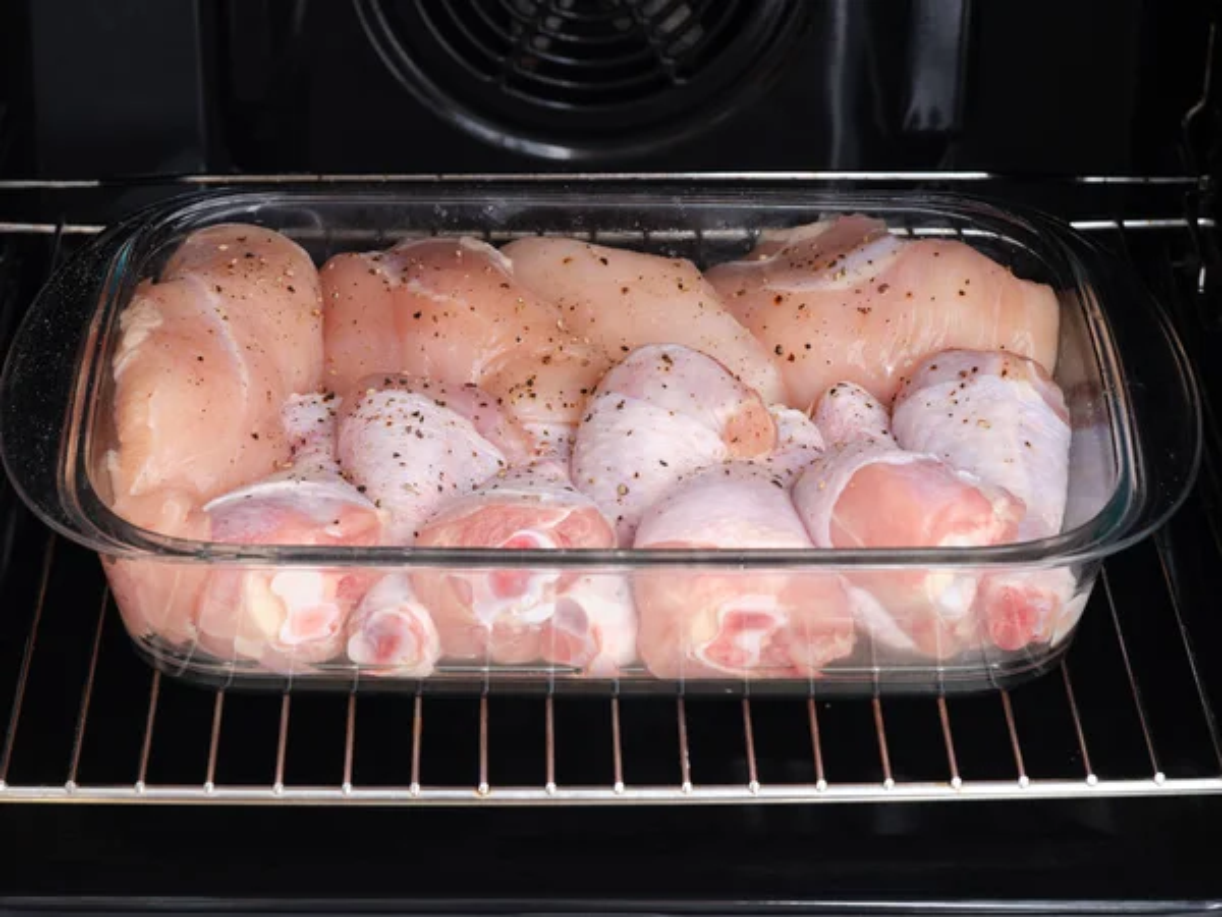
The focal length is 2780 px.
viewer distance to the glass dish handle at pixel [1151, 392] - 91.3 cm
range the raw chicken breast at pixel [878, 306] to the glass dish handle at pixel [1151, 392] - 11.2 cm
